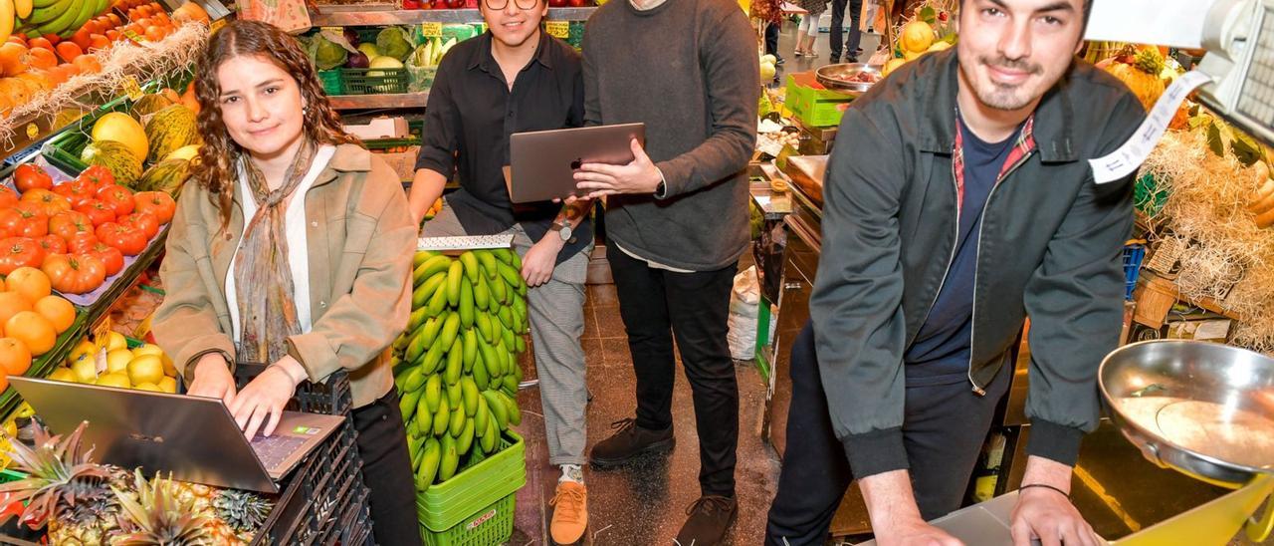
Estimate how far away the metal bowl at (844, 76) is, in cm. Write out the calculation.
Edge pixels: (815, 77), (881, 77)
Actual size ~ 24.4 cm
Size in the image = 881 - 815 = 66 px
Focal length ~ 940 px
Distance = focal length * actual size / size in the image = 940 * 24.4 / 66 = 347.5 cm
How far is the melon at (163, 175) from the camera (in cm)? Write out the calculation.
Edge pixels: (134, 188), (190, 163)
Actual size ~ 22.8 cm
Size in the image = sqrt((190 - 134)**2 + (188 - 163)**2) = 61 px
Distance = focal length * actual size / size in the image = 940 * 22.8 / 61 = 351.3 cm
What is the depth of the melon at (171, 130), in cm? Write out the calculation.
Edge pixels: (148, 141), (196, 115)
Actual size ~ 21.7 cm
Size in the image = sqrt((196 - 148)**2 + (141 - 115)**2) = 55 px
Distance = focal length * actual size / size in the image = 940 * 21.7 / 55 = 370.9 cm
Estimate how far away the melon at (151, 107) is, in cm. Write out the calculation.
Edge pixels: (131, 114), (165, 95)
Actual size ~ 16.2 cm
Size in the image = sqrt((165 - 131)**2 + (114 - 95)**2) = 39 px
Distance = focal length * actual size / size in the image = 940 * 16.2 / 39 = 390.5 cm
